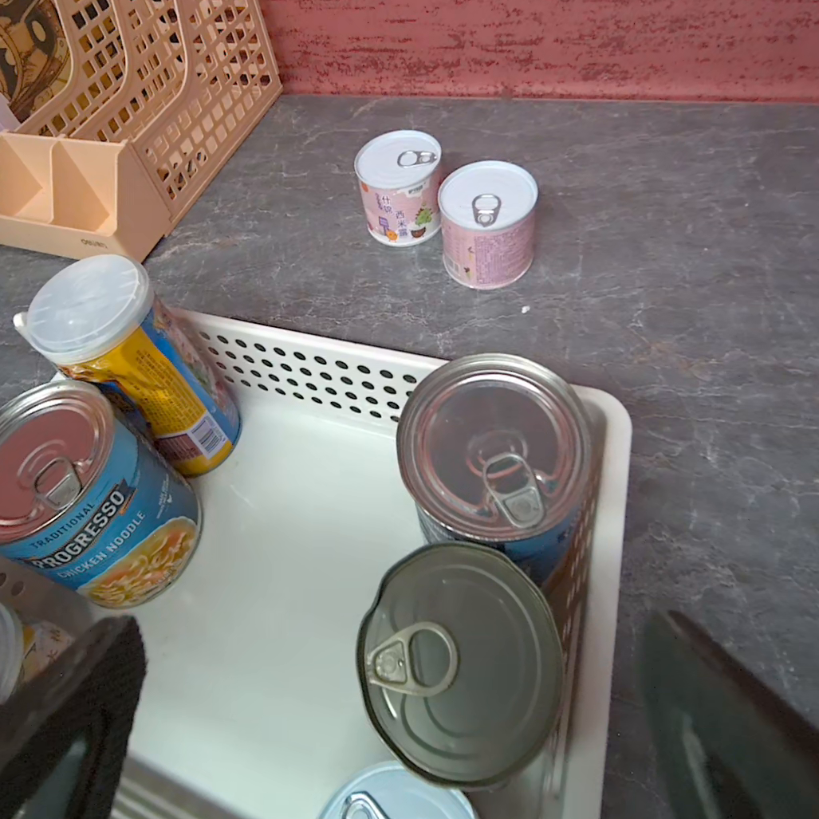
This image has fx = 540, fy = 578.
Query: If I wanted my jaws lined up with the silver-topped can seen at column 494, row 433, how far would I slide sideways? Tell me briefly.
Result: Just about 4.9cm to the right.
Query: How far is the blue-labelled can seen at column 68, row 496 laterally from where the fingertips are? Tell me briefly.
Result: Estimate: 15.2cm to the left.
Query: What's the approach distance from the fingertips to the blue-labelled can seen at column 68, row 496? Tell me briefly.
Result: Approximately 13.7cm.
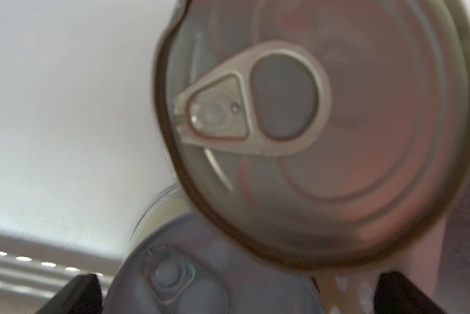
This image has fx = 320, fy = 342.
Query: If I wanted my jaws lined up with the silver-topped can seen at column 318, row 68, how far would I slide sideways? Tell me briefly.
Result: Just about 1.8cm to the right.
